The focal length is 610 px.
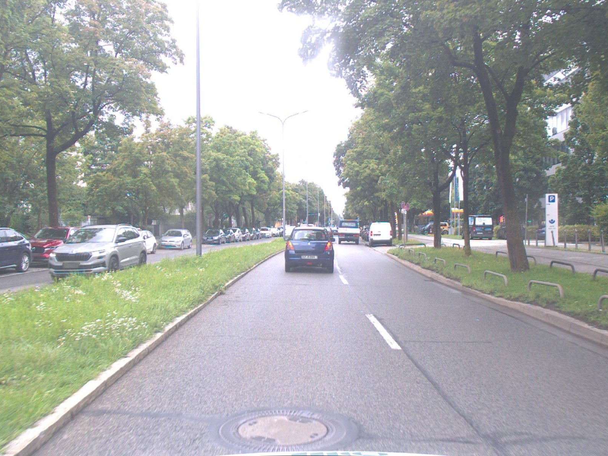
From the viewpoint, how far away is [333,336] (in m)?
8.29

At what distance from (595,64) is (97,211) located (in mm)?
66308

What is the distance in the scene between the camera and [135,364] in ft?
21.1

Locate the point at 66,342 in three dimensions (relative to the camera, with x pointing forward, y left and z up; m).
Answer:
(6.62, 2.55, -1.17)

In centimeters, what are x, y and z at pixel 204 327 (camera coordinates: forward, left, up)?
(909, 147, -141)

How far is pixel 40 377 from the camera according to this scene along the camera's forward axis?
18.8 ft

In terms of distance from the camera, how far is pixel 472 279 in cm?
1619

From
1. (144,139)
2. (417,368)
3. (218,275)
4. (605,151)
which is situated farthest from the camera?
(144,139)

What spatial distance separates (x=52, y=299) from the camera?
30.1 ft

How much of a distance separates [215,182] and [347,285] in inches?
1667

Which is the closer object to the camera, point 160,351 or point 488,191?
point 160,351

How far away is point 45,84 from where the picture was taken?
3003cm

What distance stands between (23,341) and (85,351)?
47.2 inches

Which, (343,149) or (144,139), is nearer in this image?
(144,139)

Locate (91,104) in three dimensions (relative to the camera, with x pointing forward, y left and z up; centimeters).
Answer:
(2986, 1032, 573)

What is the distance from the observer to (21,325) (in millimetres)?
7308

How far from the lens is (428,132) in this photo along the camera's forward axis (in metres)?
23.8

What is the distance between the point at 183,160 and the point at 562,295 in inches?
1865

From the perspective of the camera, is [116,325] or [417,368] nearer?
[417,368]

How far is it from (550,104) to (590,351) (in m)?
18.1

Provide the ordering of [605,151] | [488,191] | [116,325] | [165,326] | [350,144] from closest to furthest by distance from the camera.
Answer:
[116,325], [165,326], [605,151], [350,144], [488,191]

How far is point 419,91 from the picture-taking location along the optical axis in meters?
24.3

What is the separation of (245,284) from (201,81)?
7.10 metres
